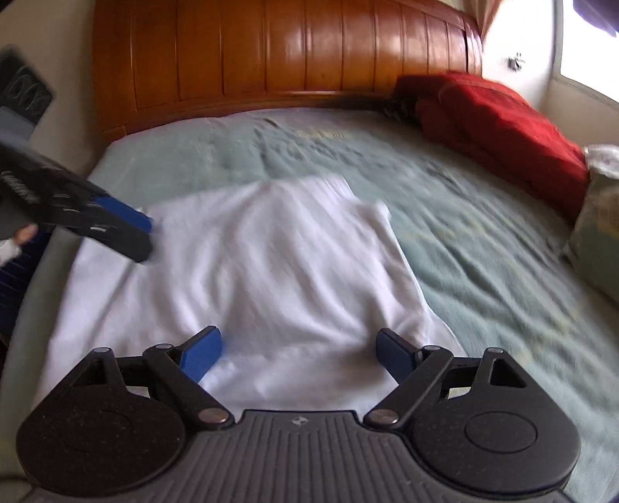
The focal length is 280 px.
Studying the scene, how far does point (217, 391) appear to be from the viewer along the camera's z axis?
0.411 feet

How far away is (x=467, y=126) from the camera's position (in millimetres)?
527

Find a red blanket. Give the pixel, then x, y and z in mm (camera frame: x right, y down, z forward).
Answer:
(499,120), at (431, -313, 452)

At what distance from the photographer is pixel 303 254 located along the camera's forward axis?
20.4 cm

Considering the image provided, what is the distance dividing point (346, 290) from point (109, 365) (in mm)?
136

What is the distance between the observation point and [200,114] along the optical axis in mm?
687

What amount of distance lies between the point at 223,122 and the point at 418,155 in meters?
0.45

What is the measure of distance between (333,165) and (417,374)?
0.38 m

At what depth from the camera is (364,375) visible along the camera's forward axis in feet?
0.43

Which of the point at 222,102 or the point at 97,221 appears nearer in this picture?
the point at 97,221

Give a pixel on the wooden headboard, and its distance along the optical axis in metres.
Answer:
(271, 50), 0.653 metres

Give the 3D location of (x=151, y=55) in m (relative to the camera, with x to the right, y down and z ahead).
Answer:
(-0.394, -0.559, 0.537)

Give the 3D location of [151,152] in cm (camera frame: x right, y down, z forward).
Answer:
(-27.8, -21.3, 46.1)

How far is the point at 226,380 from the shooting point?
0.427 ft

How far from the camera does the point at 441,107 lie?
1.902 ft

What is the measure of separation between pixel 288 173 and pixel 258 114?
0.45 metres

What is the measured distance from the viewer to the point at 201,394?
0.07m

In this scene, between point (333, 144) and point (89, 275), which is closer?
point (89, 275)

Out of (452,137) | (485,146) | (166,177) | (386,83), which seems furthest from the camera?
(386,83)

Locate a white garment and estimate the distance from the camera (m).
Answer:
[248, 263], 0.198 m

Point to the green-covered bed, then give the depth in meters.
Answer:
(484,240), 0.280 meters
